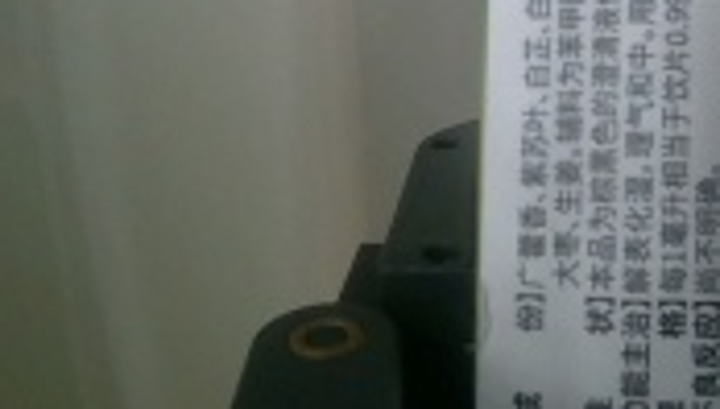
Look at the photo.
Can you measure the point at (535, 332) to the point at (391, 154)?
A. 5.2 in
B. 2.6 in
Answer: A.
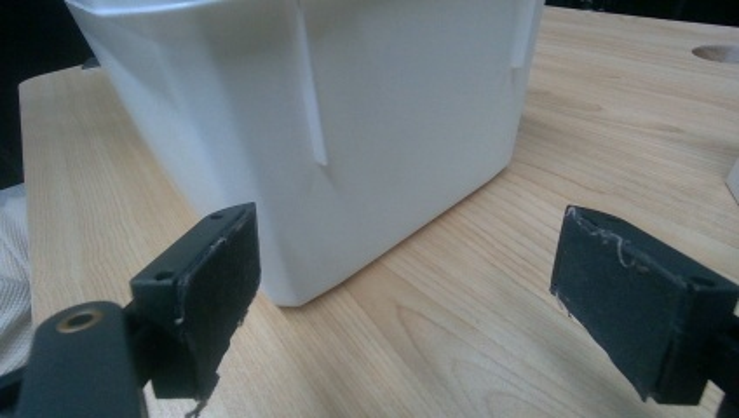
Can you measure the point at (535, 119) to the point at (420, 286)?
A. 4.5 in
B. 6.8 in
Answer: B.
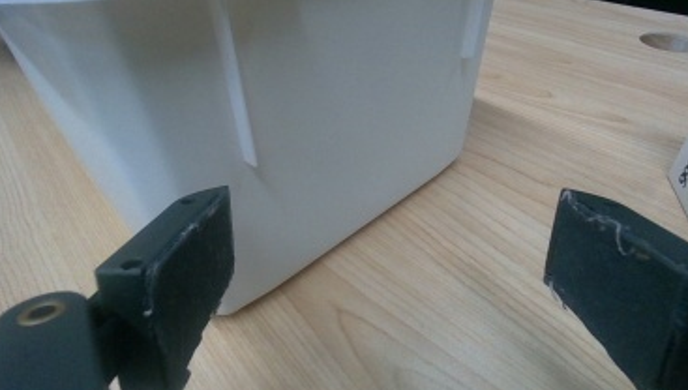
Can you measure the point at (514, 360) to the point at (158, 345)?
A. 4.7 in
B. 2.3 in
C. 1.6 in
D. 3.3 in
Answer: A.
